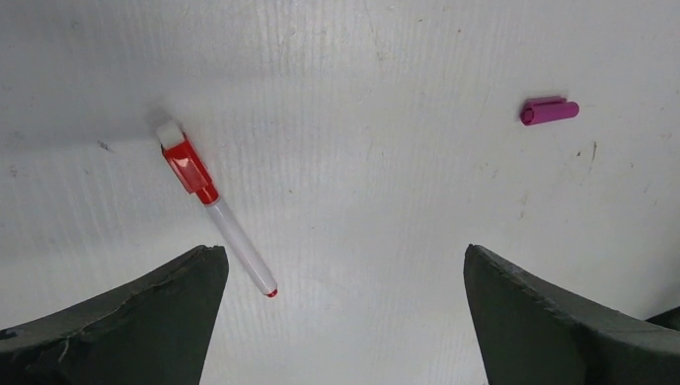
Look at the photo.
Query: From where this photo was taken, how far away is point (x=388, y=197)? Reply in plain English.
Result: 25.6 centimeters or so.
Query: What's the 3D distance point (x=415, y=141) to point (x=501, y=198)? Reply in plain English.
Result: Straight line: 9.3 centimeters.
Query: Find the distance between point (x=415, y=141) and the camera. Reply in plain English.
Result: Estimated at 24.5 centimeters.
